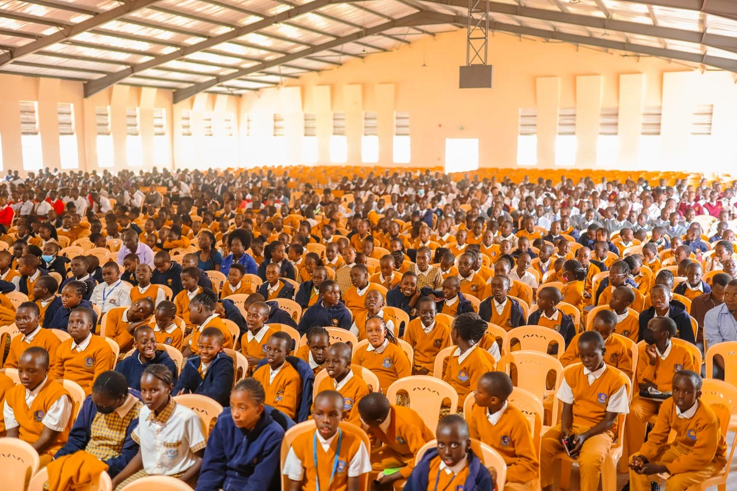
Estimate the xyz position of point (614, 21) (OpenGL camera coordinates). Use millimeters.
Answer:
(6547, 5973, -16500)

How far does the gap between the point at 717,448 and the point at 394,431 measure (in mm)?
2032

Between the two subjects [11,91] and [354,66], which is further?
[354,66]

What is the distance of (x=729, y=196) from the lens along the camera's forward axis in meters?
15.6

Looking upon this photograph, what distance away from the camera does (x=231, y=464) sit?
353cm

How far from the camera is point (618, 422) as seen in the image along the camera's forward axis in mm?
4328

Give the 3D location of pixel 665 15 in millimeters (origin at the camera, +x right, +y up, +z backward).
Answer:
(6672, 5177, -13945)

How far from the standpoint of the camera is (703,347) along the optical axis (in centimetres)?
626

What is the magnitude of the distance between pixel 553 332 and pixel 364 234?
529cm

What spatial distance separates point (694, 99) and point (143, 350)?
965 inches

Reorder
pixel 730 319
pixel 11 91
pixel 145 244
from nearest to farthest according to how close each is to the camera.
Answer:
pixel 730 319 → pixel 145 244 → pixel 11 91

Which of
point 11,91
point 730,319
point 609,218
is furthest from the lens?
point 11,91

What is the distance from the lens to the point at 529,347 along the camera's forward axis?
571cm

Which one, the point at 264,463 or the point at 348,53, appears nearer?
the point at 264,463

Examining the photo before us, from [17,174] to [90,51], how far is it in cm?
474

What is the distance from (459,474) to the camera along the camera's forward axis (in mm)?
3168

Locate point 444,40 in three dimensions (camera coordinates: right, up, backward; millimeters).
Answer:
(3480, 9449, -28516)

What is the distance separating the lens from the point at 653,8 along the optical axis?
13.5 metres

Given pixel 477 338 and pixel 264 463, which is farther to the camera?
pixel 477 338

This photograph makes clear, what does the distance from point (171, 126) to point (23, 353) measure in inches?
1075

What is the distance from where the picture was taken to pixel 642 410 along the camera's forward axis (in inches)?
191

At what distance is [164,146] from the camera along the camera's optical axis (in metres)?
29.5

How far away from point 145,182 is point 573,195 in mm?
13798
